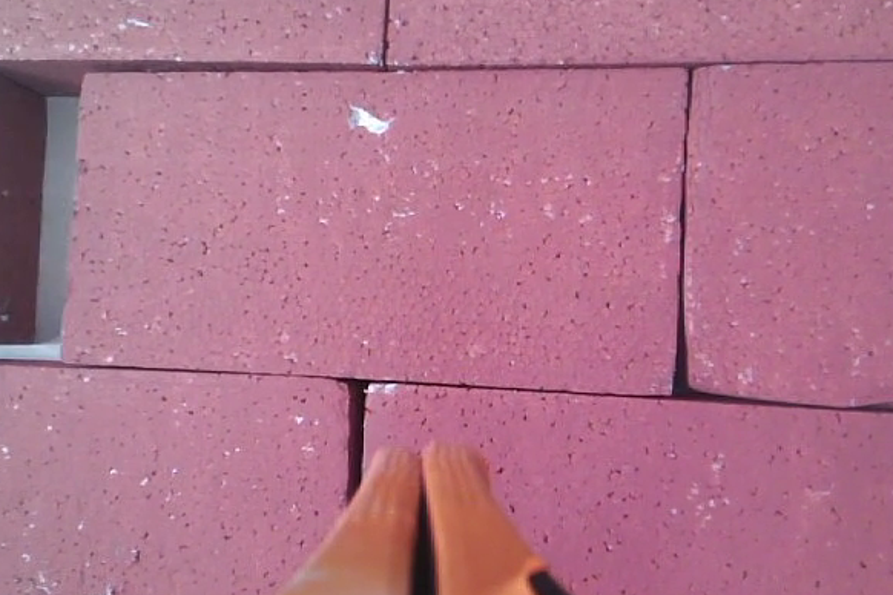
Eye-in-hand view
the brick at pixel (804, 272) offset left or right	Right: 13.1 cm
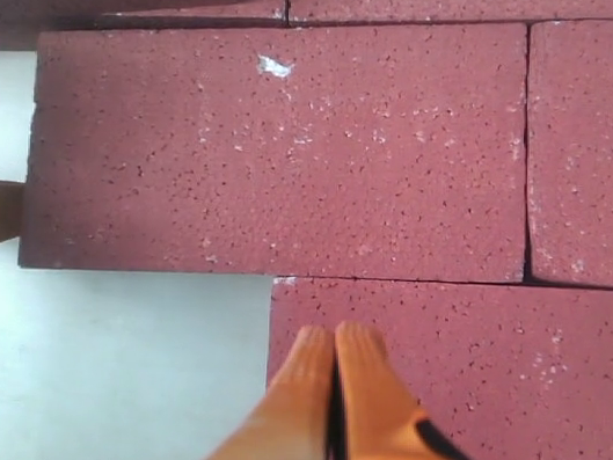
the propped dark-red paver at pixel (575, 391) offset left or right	Right: 10.0 cm
